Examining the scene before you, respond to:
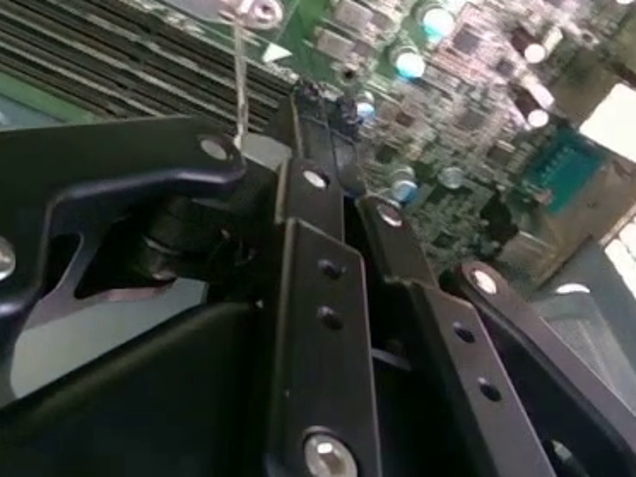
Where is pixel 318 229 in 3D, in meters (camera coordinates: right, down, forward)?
(0.000, -0.001, 0.102)

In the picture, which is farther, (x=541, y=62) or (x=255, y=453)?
(x=541, y=62)

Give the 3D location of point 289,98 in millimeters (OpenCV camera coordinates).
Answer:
(-7, -32, 154)

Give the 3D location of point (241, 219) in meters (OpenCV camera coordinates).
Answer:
(-0.013, -0.003, 0.111)

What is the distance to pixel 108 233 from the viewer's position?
4.16 inches

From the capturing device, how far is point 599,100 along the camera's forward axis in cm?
19.0

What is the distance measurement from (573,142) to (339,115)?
0.10m

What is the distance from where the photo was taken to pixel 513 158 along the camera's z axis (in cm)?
23.0

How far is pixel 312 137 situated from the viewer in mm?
139

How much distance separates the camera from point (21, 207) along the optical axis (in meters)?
0.08

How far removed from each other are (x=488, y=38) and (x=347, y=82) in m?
0.04

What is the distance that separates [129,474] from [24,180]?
0.04 meters

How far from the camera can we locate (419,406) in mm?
88

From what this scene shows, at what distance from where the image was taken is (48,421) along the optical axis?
6.1cm

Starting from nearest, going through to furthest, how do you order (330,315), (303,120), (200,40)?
(330,315) → (303,120) → (200,40)

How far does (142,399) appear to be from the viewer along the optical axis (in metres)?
0.07

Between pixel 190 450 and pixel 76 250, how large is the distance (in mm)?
38

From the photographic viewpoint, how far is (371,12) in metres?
0.19

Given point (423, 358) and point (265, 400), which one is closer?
point (265, 400)

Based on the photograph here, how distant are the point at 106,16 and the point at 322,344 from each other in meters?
0.15

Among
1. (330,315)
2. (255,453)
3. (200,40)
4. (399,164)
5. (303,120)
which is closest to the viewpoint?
(255,453)

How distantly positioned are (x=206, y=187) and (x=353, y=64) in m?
0.12

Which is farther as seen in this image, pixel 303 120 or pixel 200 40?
pixel 200 40
